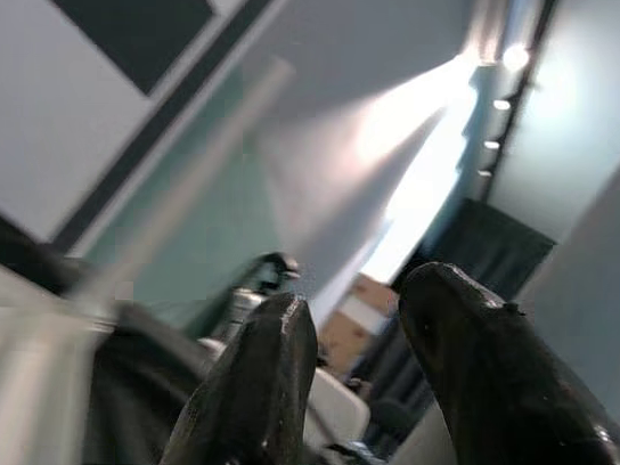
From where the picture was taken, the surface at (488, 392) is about 2.5 inches away.
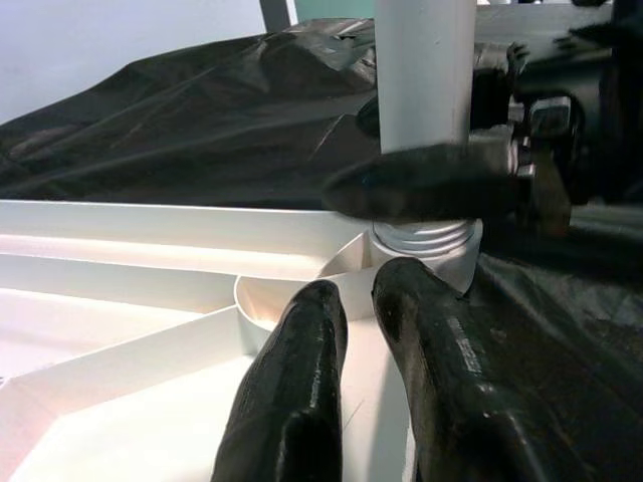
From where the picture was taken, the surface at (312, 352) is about 2.7 inches away.
